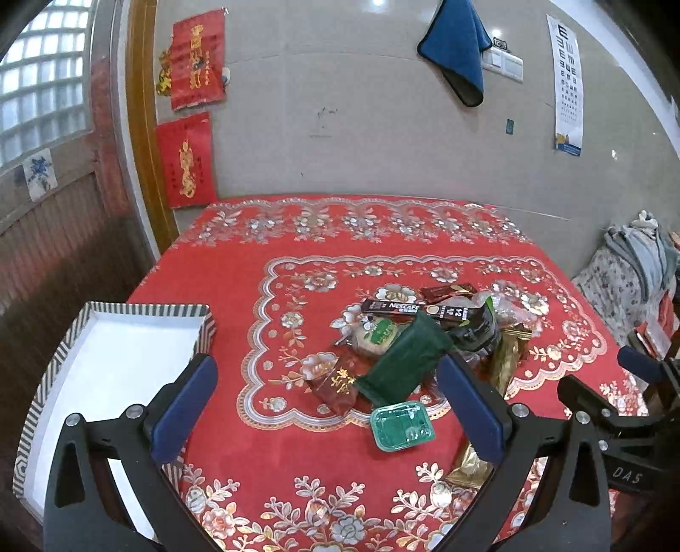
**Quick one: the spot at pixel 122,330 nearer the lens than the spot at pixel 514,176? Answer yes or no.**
yes

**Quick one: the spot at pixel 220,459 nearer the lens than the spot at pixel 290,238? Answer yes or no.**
yes

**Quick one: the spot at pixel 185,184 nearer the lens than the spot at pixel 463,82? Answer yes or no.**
no

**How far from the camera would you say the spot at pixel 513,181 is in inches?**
25.4 inches

